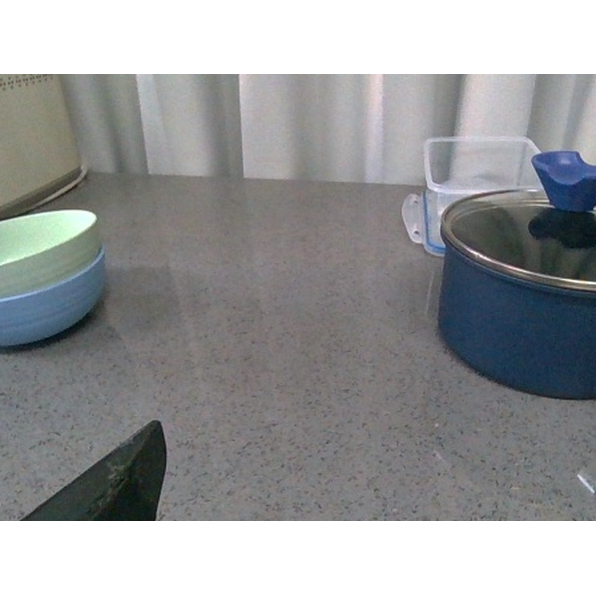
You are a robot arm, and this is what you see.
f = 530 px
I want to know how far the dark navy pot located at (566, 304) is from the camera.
The depth is 303 millimeters.

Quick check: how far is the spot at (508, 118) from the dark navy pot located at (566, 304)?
Around 456 millimeters, point to point.

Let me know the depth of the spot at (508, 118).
Around 675 millimeters.

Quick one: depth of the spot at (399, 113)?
Looks like 710 millimeters.

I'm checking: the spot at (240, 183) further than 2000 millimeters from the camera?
No

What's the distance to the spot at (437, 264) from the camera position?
It's about 528 millimeters away.

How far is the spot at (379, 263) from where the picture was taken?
Close to 532 millimeters.

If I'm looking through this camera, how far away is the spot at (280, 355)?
Estimated at 397 millimeters.

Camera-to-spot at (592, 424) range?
316 millimeters from the camera.

